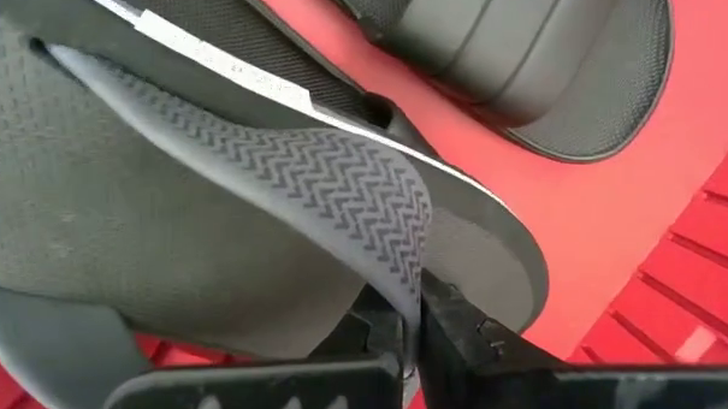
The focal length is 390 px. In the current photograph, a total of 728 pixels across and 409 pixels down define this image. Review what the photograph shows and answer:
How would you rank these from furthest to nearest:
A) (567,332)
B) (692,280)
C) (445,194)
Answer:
(567,332) > (692,280) > (445,194)

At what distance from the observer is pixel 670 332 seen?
22.5 centimetres

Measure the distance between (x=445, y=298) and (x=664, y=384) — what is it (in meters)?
0.049

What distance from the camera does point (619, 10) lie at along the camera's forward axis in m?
0.187

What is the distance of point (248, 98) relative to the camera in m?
0.105

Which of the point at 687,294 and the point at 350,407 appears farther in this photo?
the point at 687,294

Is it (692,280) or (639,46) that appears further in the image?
(692,280)

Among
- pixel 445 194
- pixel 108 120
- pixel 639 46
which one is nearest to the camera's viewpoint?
pixel 108 120

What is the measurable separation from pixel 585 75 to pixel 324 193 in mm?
176

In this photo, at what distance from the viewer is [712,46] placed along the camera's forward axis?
0.725 ft

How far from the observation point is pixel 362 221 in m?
0.085

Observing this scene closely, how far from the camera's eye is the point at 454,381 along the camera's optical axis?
0.066 m

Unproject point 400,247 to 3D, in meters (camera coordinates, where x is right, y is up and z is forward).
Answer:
(0.008, -0.009, 0.086)

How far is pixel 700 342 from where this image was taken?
0.210m

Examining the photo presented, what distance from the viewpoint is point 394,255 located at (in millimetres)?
85

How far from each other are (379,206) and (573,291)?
0.766 ft

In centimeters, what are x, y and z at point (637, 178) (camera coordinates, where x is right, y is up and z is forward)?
(17.3, 1.6, 24.2)

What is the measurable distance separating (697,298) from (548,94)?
165 mm

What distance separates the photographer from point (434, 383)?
7.8 centimetres

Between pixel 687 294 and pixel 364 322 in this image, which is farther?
pixel 687 294

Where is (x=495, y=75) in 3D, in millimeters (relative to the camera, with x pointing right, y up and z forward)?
(54, 53, 159)

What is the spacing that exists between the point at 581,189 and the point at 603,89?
0.068 meters

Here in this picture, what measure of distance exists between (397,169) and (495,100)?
96 millimetres
